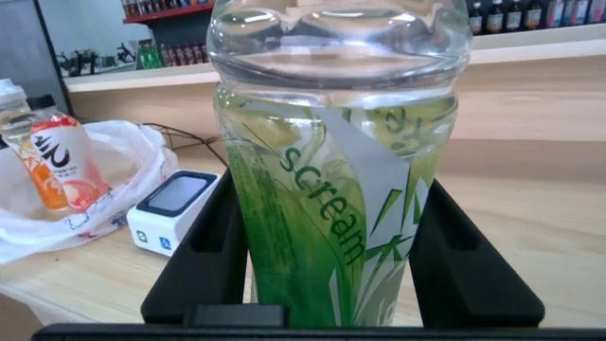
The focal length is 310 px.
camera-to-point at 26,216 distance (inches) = 22
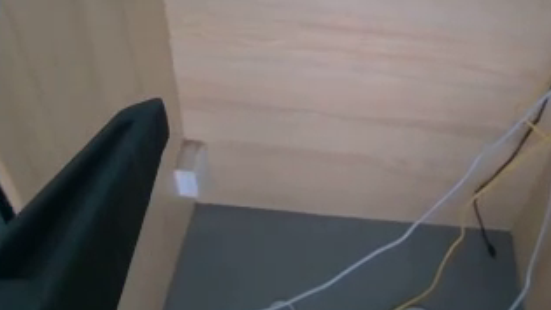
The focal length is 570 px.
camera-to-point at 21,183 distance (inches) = 23
